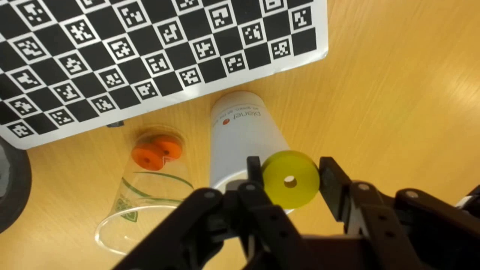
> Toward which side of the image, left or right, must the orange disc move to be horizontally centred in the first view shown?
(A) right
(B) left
A
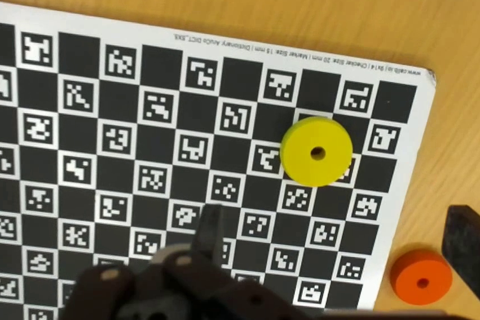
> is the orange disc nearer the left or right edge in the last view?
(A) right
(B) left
A
